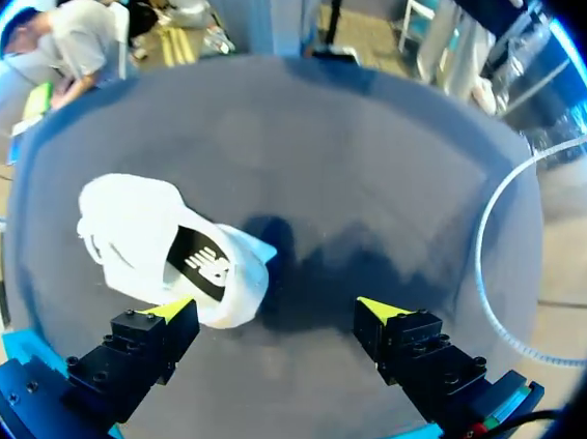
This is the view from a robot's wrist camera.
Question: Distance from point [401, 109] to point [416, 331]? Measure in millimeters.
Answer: 332 millimeters

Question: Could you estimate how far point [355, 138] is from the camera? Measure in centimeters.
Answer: Around 27.4 centimeters.

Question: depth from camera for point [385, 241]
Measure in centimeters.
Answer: It's 25.9 centimeters away.

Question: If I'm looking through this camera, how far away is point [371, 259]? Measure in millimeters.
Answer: Depth: 255 millimeters.

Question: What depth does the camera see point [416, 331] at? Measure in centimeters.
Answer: That's 6.5 centimeters.

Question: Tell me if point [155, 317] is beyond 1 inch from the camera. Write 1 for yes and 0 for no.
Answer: 1

